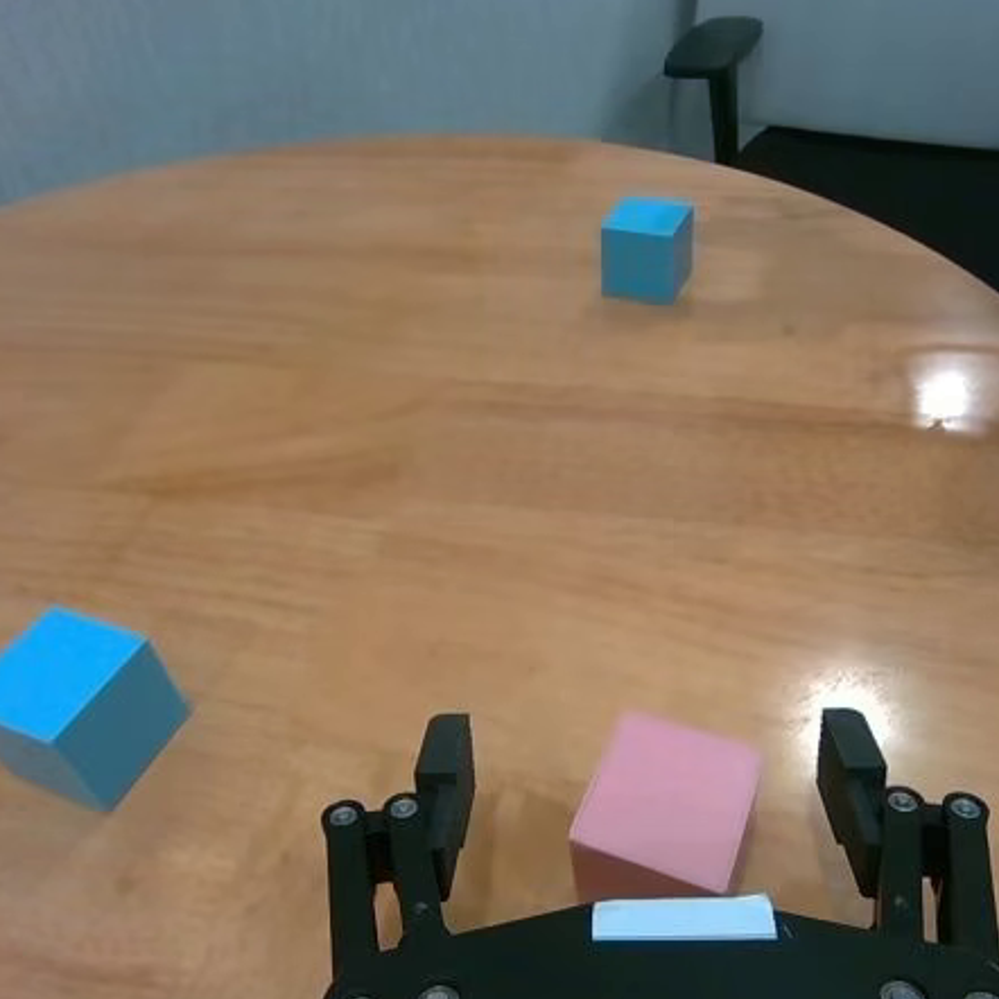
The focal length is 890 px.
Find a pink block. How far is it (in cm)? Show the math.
Pixel: (663, 801)
Edge pixels: (581, 800), (742, 836)
Span in the image = √((742 - 581)² + (836 - 800)²) = 165 px
Real span ≈ 3.0 cm
Distance from the camera = focal length · real span / span in the image = 890 · 3.0 / 165 = 16.2 cm
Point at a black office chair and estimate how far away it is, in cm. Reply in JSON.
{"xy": [968, 206], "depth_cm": 112.1}
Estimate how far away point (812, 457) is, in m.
0.285
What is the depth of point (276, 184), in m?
0.465
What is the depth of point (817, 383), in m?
0.314
